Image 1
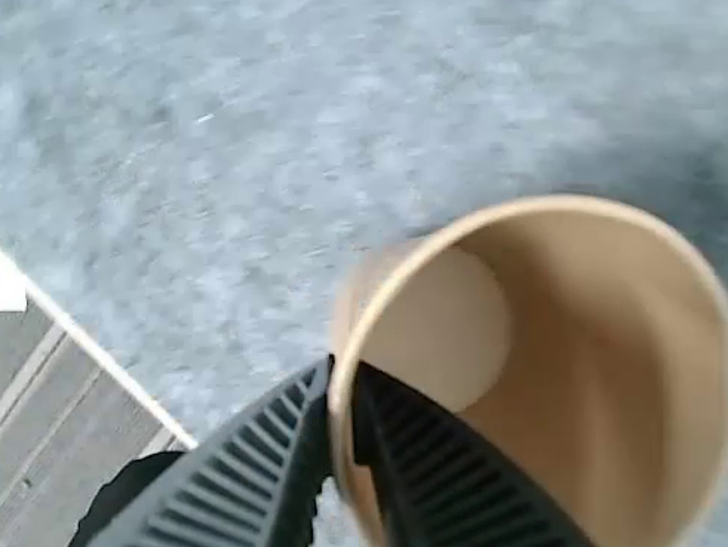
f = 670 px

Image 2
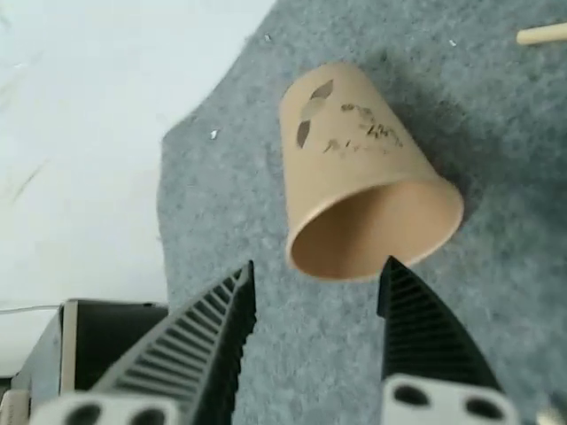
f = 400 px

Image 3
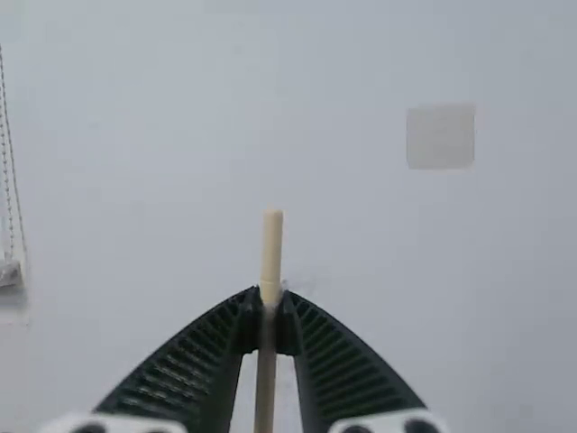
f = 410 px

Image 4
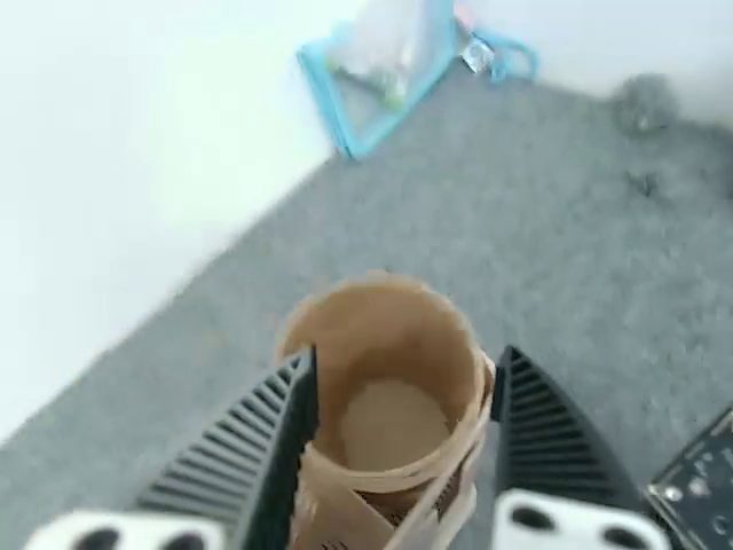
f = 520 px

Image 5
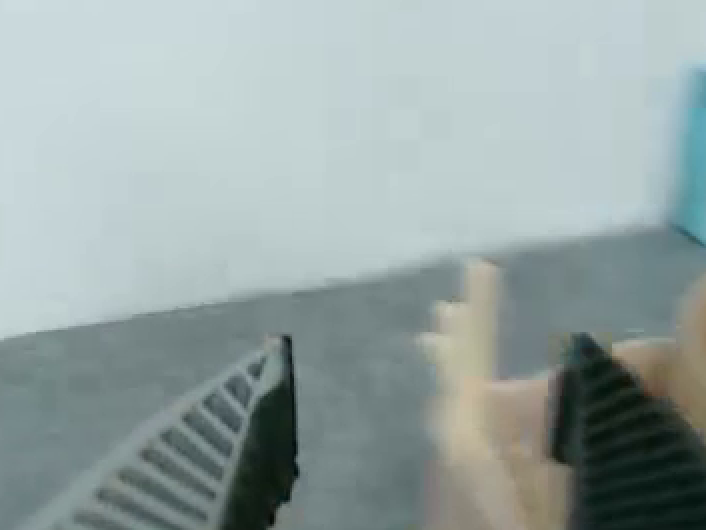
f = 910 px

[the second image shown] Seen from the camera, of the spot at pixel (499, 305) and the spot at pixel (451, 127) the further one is the spot at pixel (451, 127).
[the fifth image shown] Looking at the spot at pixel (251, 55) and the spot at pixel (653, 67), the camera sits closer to the spot at pixel (251, 55).
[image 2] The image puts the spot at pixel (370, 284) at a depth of 0.22 meters.
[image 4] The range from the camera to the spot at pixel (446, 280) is 0.35 meters.
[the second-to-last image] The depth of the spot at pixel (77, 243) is 0.39 meters.
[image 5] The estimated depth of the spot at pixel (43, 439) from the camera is 0.37 meters.
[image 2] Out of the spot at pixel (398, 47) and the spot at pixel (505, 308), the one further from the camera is the spot at pixel (398, 47).
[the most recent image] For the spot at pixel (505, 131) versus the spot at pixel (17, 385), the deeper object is the spot at pixel (505, 131).
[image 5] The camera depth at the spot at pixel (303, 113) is 0.45 meters.
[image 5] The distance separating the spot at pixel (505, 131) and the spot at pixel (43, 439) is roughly 0.28 meters.
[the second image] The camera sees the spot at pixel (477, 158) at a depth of 0.19 meters.
